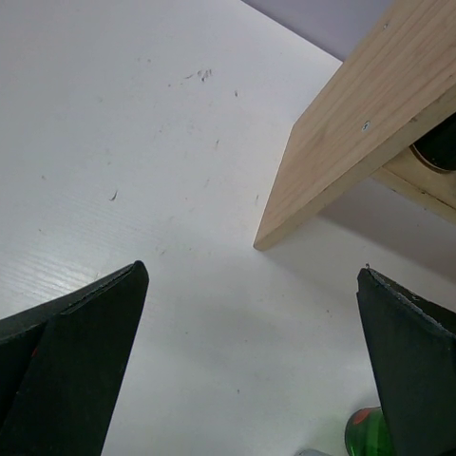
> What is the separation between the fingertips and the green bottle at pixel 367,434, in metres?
0.316 metres
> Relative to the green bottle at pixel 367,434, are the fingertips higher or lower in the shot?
higher
